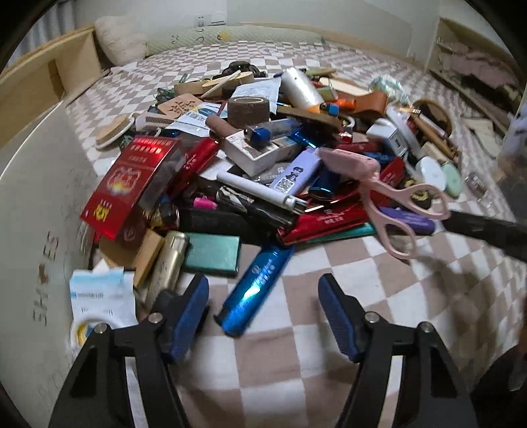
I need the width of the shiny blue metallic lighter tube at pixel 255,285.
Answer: 2.1 centimeters.
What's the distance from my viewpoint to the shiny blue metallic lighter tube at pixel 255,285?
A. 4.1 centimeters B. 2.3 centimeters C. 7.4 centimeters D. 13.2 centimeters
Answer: D
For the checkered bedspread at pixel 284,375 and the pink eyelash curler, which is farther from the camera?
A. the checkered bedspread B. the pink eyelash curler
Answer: B
